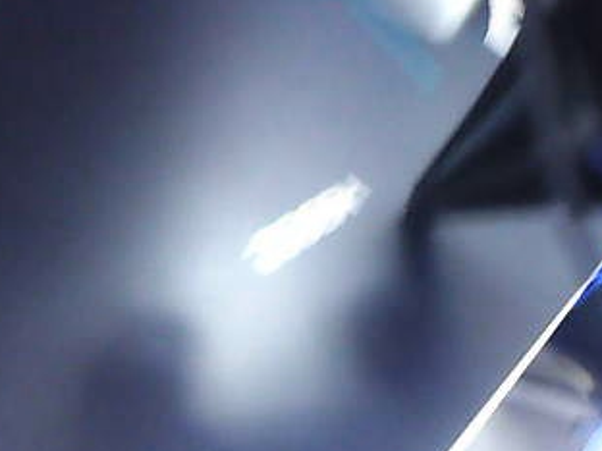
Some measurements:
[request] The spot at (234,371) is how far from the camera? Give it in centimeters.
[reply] Roughly 27.5 centimeters.
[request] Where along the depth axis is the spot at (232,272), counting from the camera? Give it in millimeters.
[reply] The spot at (232,272) sits about 293 millimeters away.
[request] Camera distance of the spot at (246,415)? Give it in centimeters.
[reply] I'd say 27.0 centimeters.
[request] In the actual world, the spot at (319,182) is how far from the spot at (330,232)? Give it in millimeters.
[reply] They're about 22 millimeters apart.
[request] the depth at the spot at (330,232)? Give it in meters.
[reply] Somewhere near 0.328 meters.
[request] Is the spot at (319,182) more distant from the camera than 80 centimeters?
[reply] no
